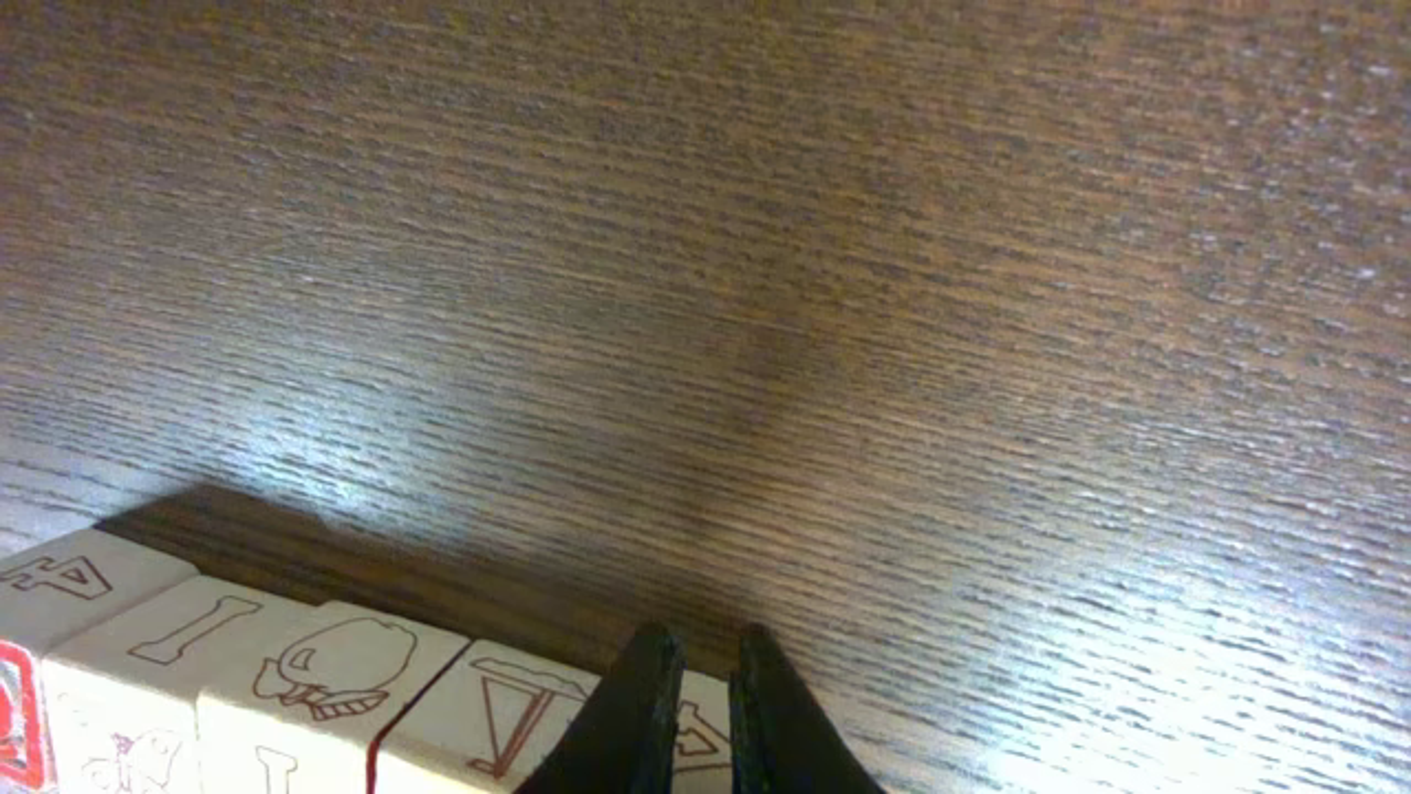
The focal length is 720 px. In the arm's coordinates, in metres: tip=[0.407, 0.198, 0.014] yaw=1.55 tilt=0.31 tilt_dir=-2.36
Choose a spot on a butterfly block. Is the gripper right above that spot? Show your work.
Butterfly block: pixel (300, 706)
Spot straight below the gripper: (730, 580)
Error right in the image: about -0.062 m
Error up in the image: about -0.016 m
Image right, in the arm's axes = (cos(yaw), sin(yaw)) = (cos(1.55), sin(1.55)) = (0.021, 1.000)
Image up, in the arm's axes = (-sin(yaw), cos(yaw)) = (-1.000, 0.021)
Move = error right * image right + error up * image up = -0.062 * (0.021, 1.000) + (-0.016) * (-1.000, 0.021) = (0.015, -0.062) m
New position = tip + move = (0.407, 0.198) + (0.015, -0.062) = (0.422, 0.136) m
Length of the move = sqrt(0.015^2 + (-0.062)^2) = 0.064 m
Lined up (within 0.02 m)? 0.064 >= 0.02, so no
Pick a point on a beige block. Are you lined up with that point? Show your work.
Beige block: pixel (128, 671)
Spot straight below the gripper: (730, 580)
Error right in the image: about -0.094 m
Error up in the image: about -0.014 m
Image right, in the arm's axes = (cos(yaw), sin(yaw)) = (cos(1.55), sin(1.55)) = (0.021, 1.000)
Image up, in the arm's axes = (-sin(yaw), cos(yaw)) = (-1.000, 0.021)
Move = error right * image right + error up * image up = -0.094 * (0.021, 1.000) + (-0.014) * (-1.000, 0.021) = (0.012, -0.094) m
New position = tip + move = (0.407, 0.198) + (0.012, -0.094) = (0.419, 0.104) m
Length of the move = sqrt(0.012^2 + (-0.094)^2) = 0.095 m
Lined up (within 0.02 m)? 0.095 >= 0.02, so no
